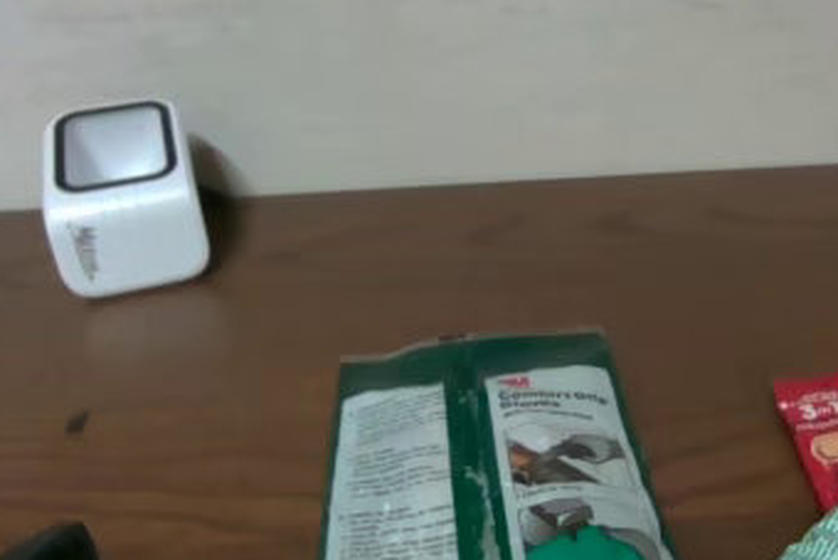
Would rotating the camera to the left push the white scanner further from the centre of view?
no
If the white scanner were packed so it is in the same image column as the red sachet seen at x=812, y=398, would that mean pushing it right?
yes
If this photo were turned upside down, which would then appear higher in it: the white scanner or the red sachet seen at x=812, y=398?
the red sachet
